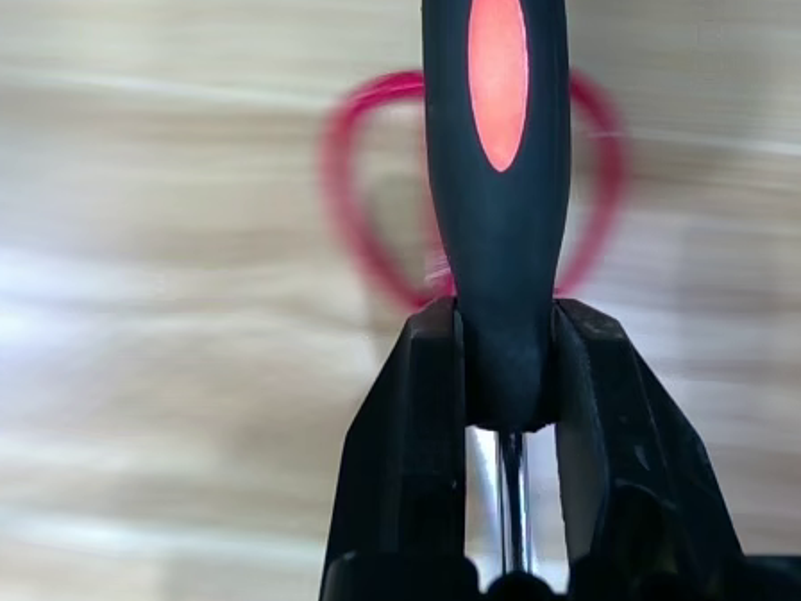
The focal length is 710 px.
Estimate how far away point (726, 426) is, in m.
0.218
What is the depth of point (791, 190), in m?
0.235
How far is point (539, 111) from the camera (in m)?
0.109
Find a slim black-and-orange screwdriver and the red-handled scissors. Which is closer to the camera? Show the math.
Slim black-and-orange screwdriver: at (497, 124), depth ≈ 10.9 cm
Red-handled scissors: at (338, 199), depth ≈ 23.1 cm
Compare the depths: 10.9 < 23.1
Closer to the camera: slim black-and-orange screwdriver
